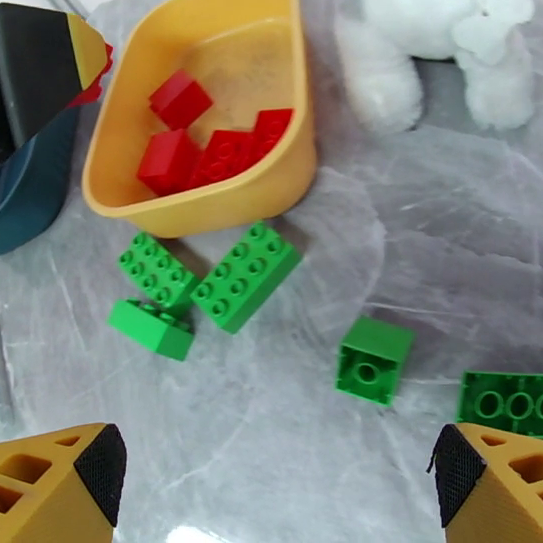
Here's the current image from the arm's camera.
Operator: Which side of the small green lego near <374, 349> would you tap to send it toward the middle of the picture, right or left?
[A] right
[B] left
Robot: A
Operator: Which edge should a side-to-side scan start from, left or right, if the small green lego near <374, 349> is meant to come ahead of the red lego near <180, 100>?
[A] right
[B] left
Robot: A
Operator: From the middle of the image, which direction, left or right, should a sideways sweep go so that it meets the red lego near <180, 100> on its way to the border?
[A] left
[B] right
Robot: A
